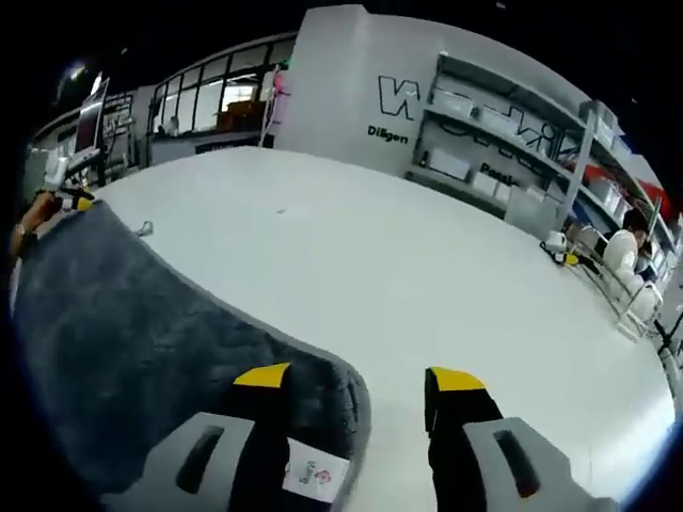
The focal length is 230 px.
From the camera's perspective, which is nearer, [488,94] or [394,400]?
[394,400]

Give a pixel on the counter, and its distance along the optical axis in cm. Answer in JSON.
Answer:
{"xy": [426, 278], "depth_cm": 26.8}

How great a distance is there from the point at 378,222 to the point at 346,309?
22.6 centimetres

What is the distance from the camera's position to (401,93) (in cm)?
192.4

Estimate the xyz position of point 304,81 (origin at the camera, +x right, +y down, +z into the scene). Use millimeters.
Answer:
(-590, -2241, 2019)

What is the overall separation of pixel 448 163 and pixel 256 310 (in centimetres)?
224.4

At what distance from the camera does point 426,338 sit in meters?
0.186

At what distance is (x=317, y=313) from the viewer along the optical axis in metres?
0.188

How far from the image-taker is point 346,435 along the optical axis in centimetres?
10.4

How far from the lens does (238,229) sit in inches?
10.80

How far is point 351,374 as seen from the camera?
0.471 feet

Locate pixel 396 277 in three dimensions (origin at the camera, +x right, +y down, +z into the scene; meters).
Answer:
(0.050, 0.014, 0.256)

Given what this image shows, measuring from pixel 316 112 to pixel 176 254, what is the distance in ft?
8.955

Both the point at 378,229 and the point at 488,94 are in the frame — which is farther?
the point at 488,94

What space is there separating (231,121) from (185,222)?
2867mm

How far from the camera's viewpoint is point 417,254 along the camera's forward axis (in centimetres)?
31.7

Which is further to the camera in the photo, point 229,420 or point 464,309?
point 464,309

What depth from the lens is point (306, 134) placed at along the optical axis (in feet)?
7.823
